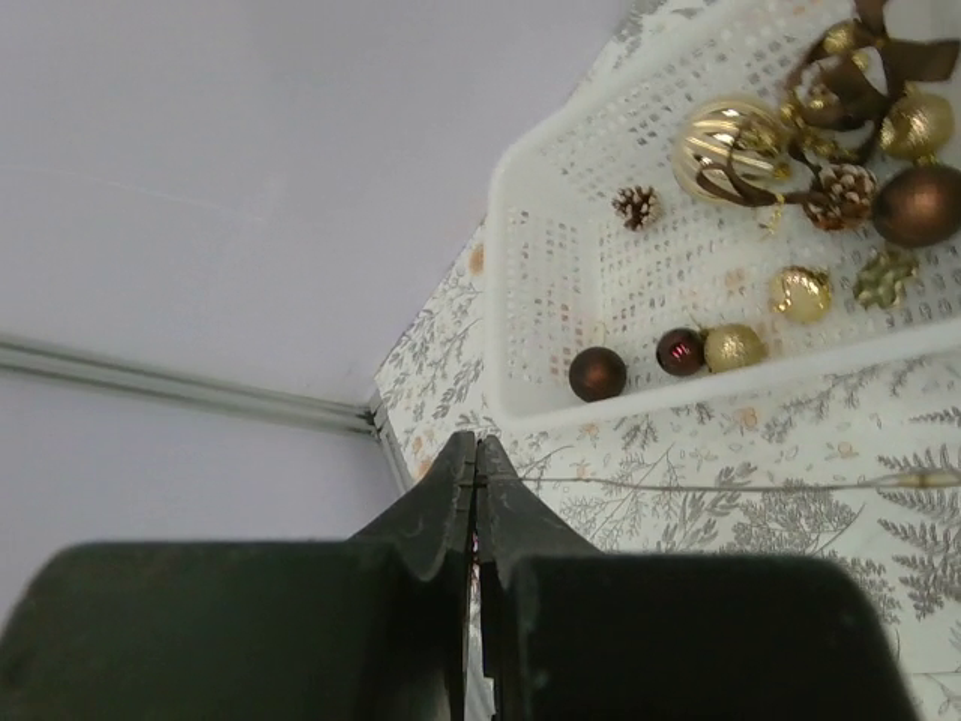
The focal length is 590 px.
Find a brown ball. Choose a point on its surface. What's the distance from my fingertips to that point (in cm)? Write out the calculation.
Where the fingertips would meet: at (475, 442), depth: about 14.9 cm
Brown ball: at (598, 371), depth: about 46.8 cm
Ahead = object depth - fingertip depth = 46.8 - 14.9 = 31.9 cm
Right of the fingertips: about 9.4 cm
Down from the fingertips: about -1.5 cm
Distance = sqrt(ahead^2 + right^2 + down^2) = sqrt(31.9^2 + 9.4^2 + (-1.5)^2) = 33.3 cm
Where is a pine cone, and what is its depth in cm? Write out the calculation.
Position in the image: (635, 203)
Edges: (628, 187), (647, 225)
Size in the image = sqrt((647 - 628)^2 + (225 - 187)^2) = 42 px
Real size: about 3.5 cm
Depth = focal length * real size / size in the image = 590 * 3.5 / 42 = 49.2 cm
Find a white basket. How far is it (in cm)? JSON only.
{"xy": [568, 274], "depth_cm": 54.4}
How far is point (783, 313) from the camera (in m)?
0.41
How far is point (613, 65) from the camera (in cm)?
60.3
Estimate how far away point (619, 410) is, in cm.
37.4
